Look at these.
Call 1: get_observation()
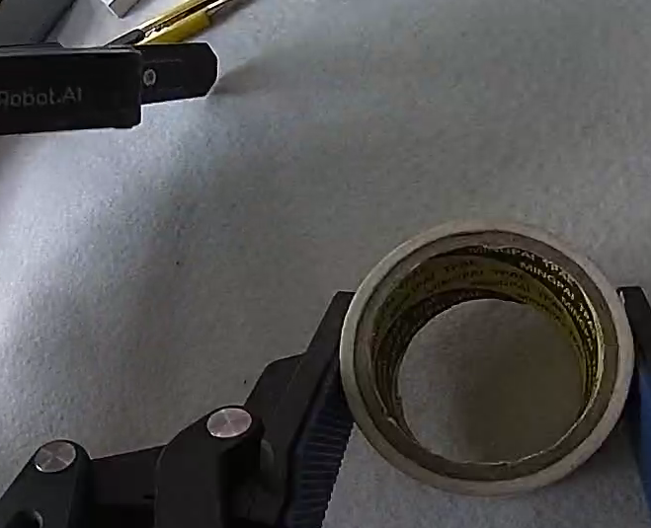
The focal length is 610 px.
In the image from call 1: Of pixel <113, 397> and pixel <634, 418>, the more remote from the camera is pixel <113, 397>.
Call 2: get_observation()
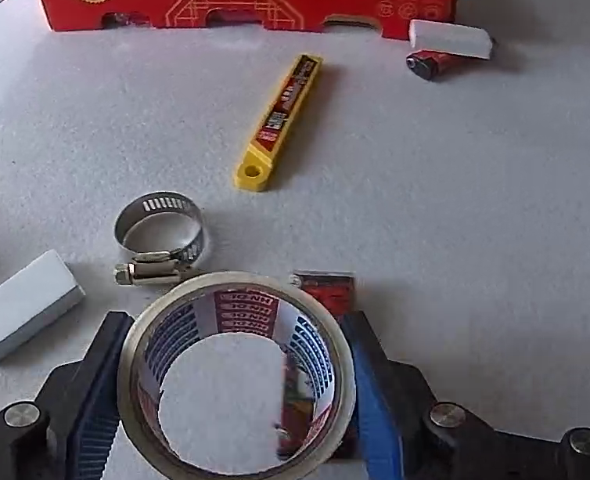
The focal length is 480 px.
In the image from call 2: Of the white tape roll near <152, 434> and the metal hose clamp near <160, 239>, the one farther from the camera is the metal hose clamp.
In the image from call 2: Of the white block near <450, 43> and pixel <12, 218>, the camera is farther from the white block near <450, 43>.
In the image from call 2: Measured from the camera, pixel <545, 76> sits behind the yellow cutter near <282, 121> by 4.8 cm.
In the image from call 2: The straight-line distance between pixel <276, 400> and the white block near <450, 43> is 22.3 cm.
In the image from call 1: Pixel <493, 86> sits 15.8 cm from the camera.
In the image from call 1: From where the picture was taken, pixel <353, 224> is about 15.8 cm away.
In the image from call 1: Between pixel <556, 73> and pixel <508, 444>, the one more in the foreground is pixel <508, 444>.
